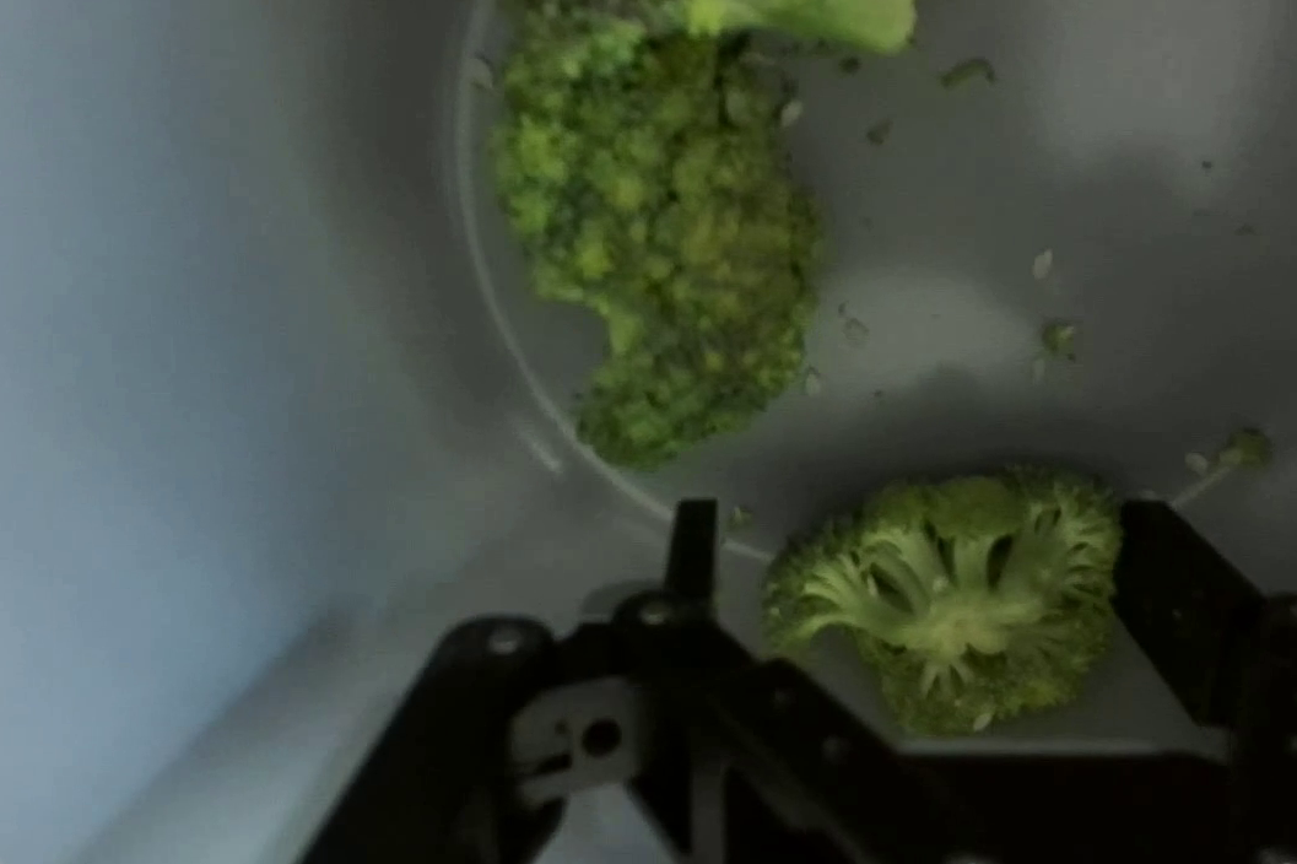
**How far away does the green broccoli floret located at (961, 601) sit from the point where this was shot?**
165 millimeters

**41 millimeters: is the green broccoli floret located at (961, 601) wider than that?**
Yes

